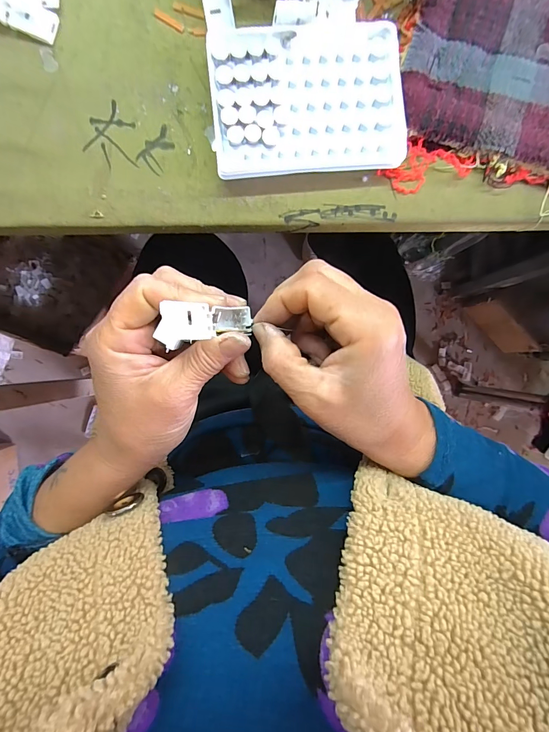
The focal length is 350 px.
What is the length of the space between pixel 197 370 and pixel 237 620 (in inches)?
4.99

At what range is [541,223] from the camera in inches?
10.40

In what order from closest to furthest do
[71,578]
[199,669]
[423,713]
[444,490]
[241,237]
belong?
[423,713] → [199,669] → [71,578] → [444,490] → [241,237]

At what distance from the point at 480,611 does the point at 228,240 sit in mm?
1018

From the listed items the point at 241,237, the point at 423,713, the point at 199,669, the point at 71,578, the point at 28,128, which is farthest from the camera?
the point at 241,237

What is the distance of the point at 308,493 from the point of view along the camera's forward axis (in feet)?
0.76

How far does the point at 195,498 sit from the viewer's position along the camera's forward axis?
0.24 metres

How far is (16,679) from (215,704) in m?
0.09

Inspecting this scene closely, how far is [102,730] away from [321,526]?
0.396 feet

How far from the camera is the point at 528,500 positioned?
23.6cm

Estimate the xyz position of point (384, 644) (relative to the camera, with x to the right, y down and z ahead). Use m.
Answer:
(0.046, 0.116, 0.144)

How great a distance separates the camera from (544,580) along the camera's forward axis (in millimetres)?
157

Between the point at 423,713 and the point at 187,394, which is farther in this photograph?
the point at 187,394

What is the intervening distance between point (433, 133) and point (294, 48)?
11.3cm

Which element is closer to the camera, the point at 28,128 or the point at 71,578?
the point at 71,578

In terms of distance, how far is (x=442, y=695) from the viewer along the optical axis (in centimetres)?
13.3

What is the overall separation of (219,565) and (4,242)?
1061 millimetres

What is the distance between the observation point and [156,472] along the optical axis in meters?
0.31

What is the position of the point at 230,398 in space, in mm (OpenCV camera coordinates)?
(-48, 35, 374)

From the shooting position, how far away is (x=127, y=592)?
17.0cm

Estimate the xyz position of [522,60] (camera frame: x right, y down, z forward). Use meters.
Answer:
(0.174, -0.215, 0.244)

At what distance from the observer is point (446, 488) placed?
21.4 cm

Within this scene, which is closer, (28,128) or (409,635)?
(409,635)
